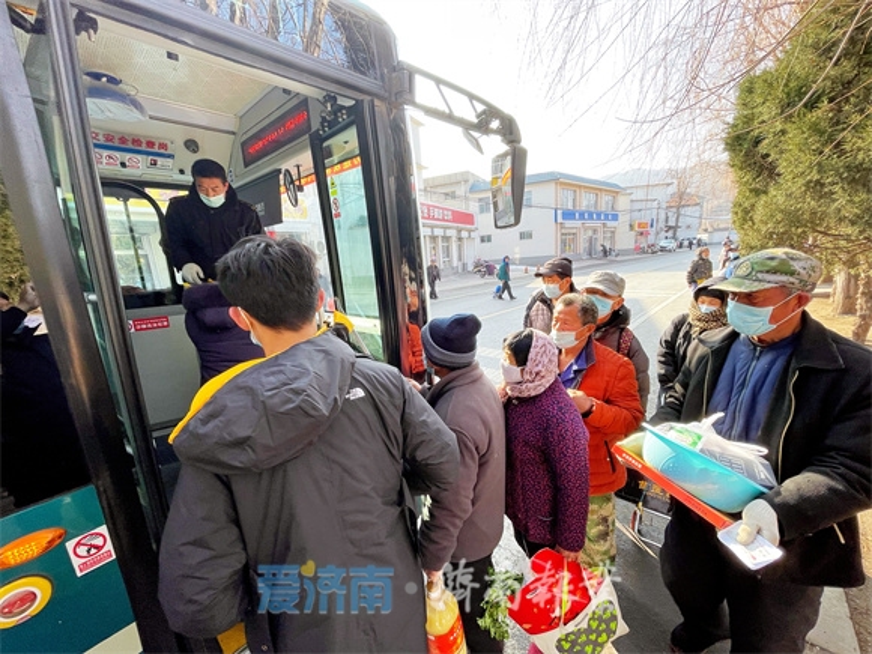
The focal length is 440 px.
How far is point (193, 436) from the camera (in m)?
0.662
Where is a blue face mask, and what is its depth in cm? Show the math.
Position in the image: (753, 317)
Edges: (726, 319), (800, 310)
Apparent span = √((800 − 726)² + (319 − 310)²) = 75 px
Real span ≈ 17.2 cm
Depth = focal length × real span / apparent span = 440 × 17.2 / 75 = 100.9 cm
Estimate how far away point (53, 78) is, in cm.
72.6
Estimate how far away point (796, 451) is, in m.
0.940
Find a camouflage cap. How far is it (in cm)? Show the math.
Position in the image: (773, 271)
Edges: (714, 286), (821, 268)
Apparent span = √((821 − 714)² + (286 − 268)²) = 109 px
Real span ≈ 24.4 cm
Depth = focal length × real span / apparent span = 440 × 24.4 / 109 = 98.5 cm
